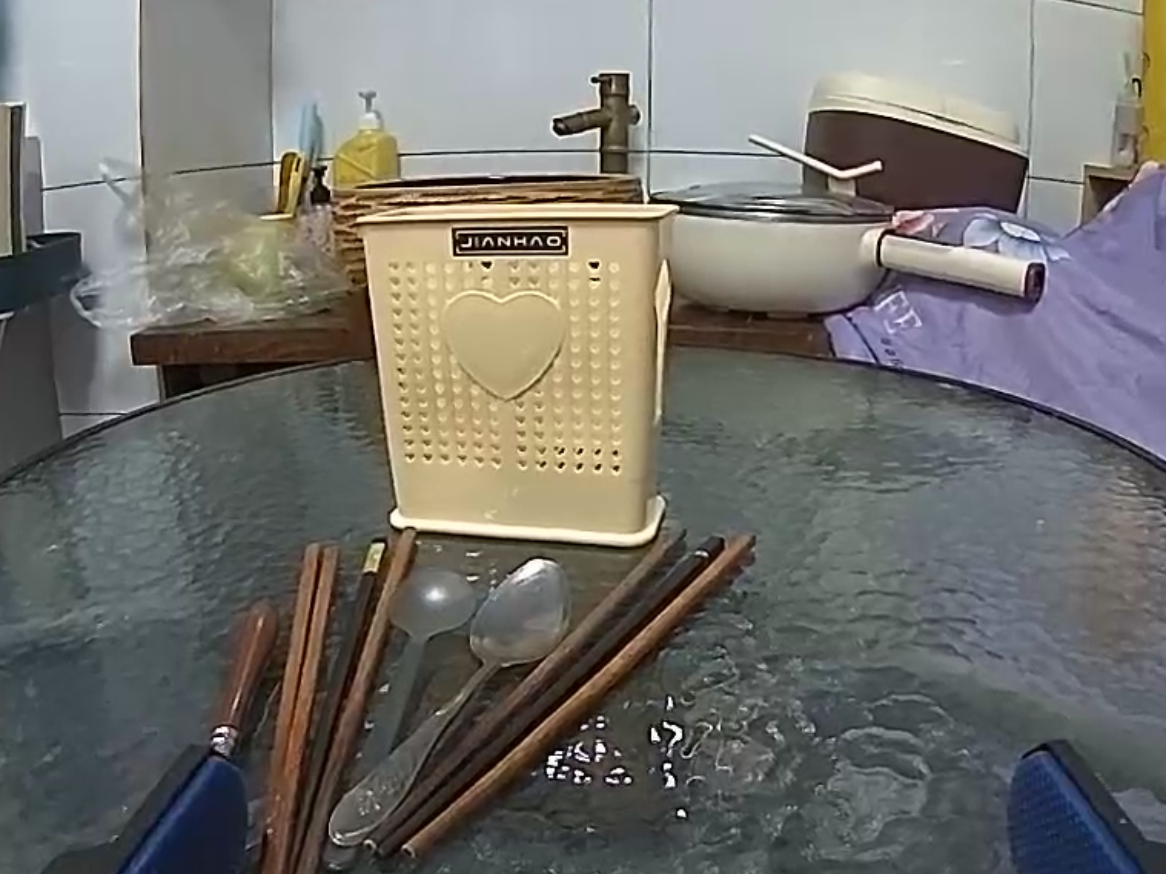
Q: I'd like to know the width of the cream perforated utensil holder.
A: 5.3in.
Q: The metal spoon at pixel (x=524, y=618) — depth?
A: 13.8in.
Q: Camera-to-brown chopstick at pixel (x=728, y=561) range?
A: 16.7in.
